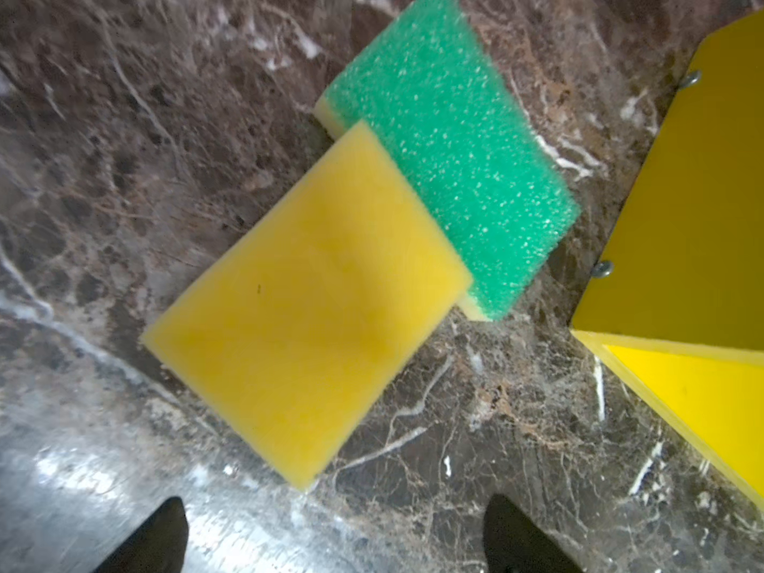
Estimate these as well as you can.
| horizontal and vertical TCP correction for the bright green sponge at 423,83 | 0.038 meters right; 0.098 meters up |
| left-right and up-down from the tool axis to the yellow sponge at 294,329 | 0.011 meters left; 0.029 meters up |
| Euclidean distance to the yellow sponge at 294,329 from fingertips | 0.052 meters |
